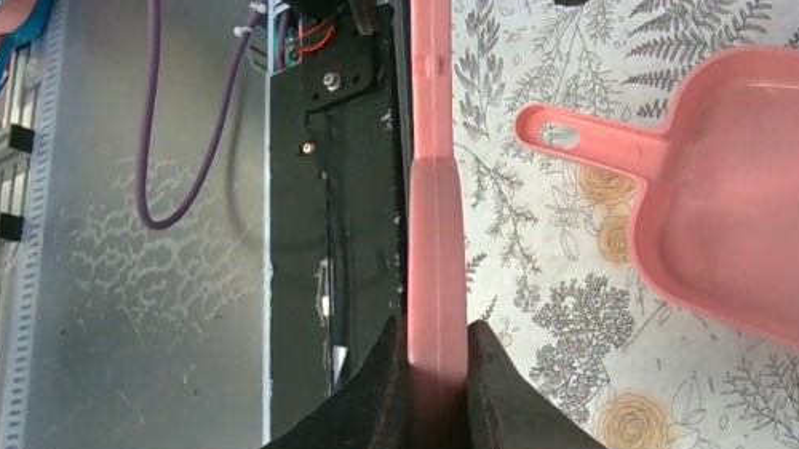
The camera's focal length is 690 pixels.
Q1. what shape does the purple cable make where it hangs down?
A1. it hangs in a u-shaped loop.

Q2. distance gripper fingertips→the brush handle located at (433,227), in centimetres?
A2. 3.0 cm

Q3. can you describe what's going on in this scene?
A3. a dark gripper at the bottom is holding a long pink handle that runs up the middle of the view. on the right a pink dustpan rests on a white surface printed with flowers and ferns. on the left there's a grey metallic-looking surface with a purple cable hanging over it, next to a black strip.

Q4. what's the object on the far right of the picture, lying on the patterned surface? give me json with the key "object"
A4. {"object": "pink dustpan"}

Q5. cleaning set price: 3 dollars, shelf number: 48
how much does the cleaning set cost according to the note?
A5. the cleaning set costs 3 dollars.

